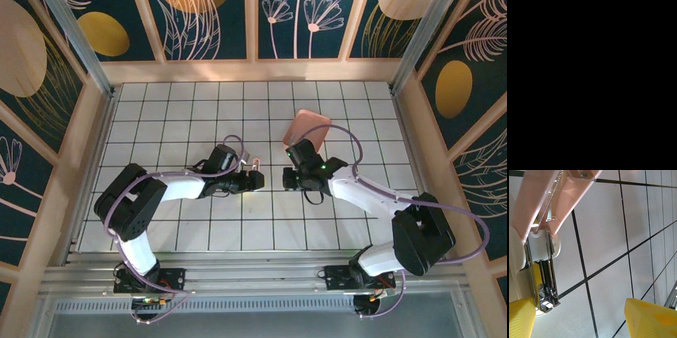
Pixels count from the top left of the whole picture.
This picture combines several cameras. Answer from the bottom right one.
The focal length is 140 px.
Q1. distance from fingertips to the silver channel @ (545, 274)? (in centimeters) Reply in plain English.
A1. The Euclidean distance from the gripper fingertips to the silver channel @ (545, 274) is 3.1 centimeters.

